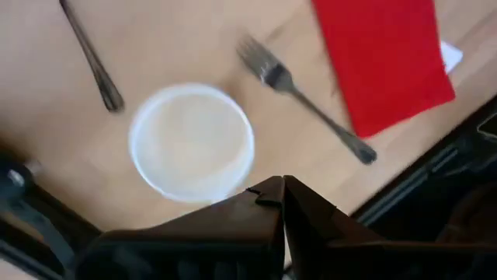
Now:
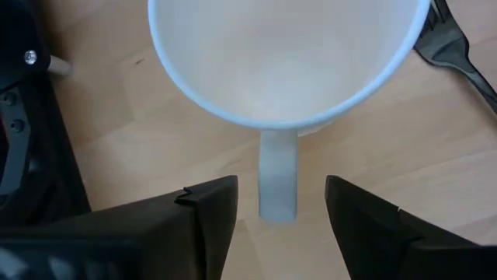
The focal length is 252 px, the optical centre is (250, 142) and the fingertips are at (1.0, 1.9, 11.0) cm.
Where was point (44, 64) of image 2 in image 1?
[28, 176]
